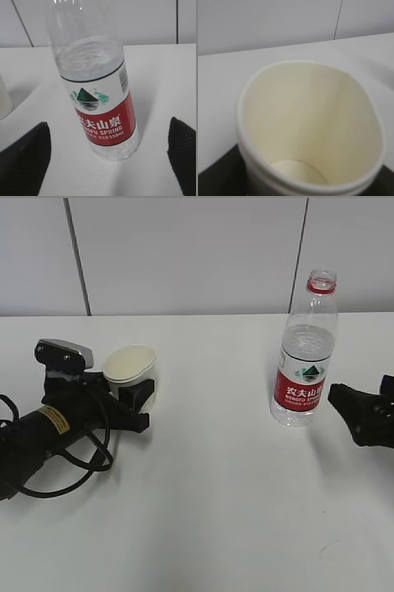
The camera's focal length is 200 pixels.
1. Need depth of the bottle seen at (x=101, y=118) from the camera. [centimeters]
19.7 centimeters.
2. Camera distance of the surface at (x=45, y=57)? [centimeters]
55.4 centimeters.
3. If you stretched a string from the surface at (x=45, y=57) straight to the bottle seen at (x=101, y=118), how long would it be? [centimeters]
40.7 centimeters.
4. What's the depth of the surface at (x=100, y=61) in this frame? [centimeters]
16.7 centimeters.
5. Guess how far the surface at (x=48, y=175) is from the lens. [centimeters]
26.4 centimeters.
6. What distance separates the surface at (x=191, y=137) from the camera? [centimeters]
8.8 centimeters.
